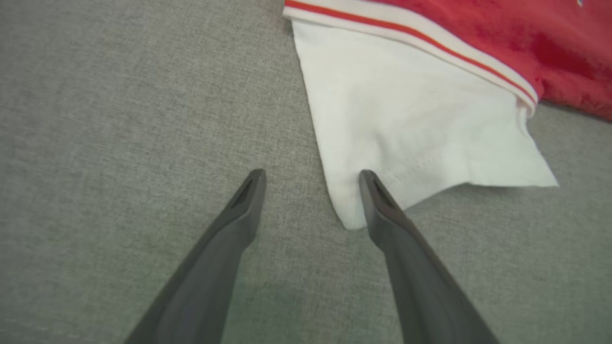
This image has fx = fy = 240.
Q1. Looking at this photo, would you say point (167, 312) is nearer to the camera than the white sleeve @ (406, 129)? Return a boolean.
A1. True

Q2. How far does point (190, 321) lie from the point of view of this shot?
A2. Approximately 5.4 cm

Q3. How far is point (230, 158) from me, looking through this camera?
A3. Approximately 10.4 cm

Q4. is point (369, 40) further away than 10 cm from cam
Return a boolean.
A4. True

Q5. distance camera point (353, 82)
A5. Approximately 12.2 cm

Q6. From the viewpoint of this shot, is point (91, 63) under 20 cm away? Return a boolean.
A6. True

